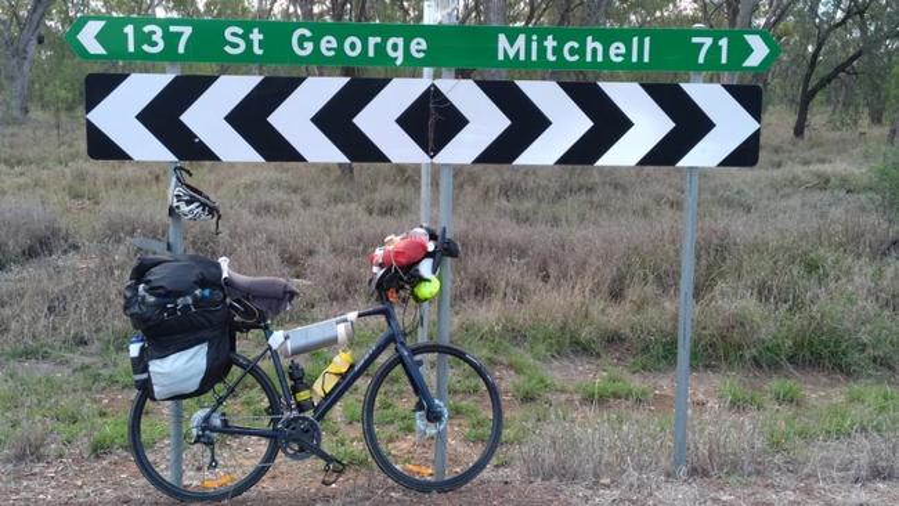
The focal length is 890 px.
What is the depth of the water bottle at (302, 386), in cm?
412.9
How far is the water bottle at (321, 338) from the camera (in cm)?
409.8
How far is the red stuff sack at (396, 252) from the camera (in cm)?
405.9
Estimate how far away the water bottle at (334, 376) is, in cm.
423.0
